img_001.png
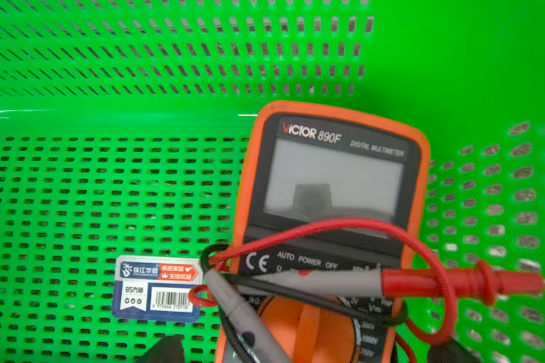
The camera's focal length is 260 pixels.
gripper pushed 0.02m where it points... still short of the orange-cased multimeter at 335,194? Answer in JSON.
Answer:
{"answer": true}
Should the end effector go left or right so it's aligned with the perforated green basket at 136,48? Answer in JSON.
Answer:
{"answer": "left"}
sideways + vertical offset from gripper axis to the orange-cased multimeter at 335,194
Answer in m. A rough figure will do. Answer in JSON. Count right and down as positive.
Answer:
{"right_m": 0.01, "down_m": -0.04}
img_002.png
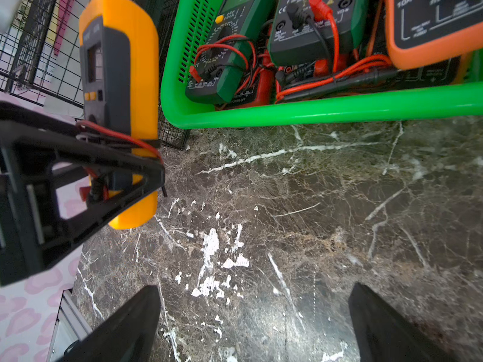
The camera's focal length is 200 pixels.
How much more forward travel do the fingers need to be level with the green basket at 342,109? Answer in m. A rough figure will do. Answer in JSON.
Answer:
{"answer_m": 0.09}
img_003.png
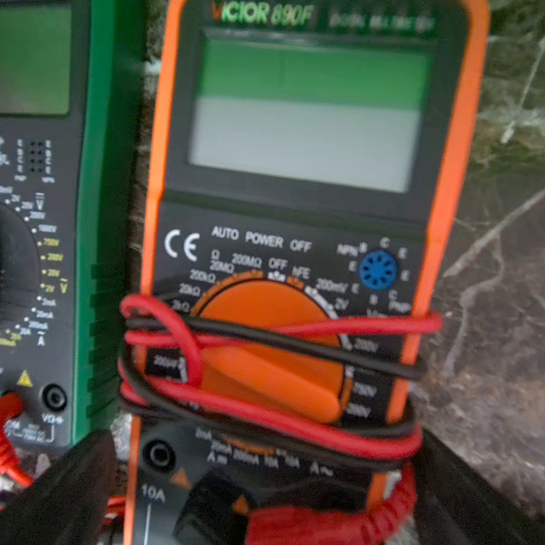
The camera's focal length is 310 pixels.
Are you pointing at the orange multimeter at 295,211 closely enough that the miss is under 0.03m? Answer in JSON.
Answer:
{"answer": false}
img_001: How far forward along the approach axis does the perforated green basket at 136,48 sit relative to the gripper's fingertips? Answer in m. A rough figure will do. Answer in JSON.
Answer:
{"answer_m": 0.08}
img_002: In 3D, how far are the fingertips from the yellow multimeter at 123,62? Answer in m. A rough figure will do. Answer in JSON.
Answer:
{"answer_m": 0.15}
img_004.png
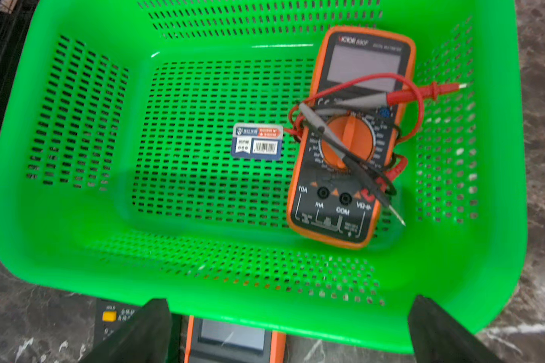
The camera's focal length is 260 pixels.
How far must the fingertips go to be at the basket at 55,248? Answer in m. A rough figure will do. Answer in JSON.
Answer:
{"answer_m": 0.22}
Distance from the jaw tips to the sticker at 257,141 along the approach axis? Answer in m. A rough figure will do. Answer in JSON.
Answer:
{"answer_m": 0.19}
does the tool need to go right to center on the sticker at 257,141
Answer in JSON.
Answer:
{"answer": false}
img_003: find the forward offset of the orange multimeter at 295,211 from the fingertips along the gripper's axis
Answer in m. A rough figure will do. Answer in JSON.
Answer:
{"answer_m": 0.01}
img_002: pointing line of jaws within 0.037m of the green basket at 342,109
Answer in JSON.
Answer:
{"answer": false}
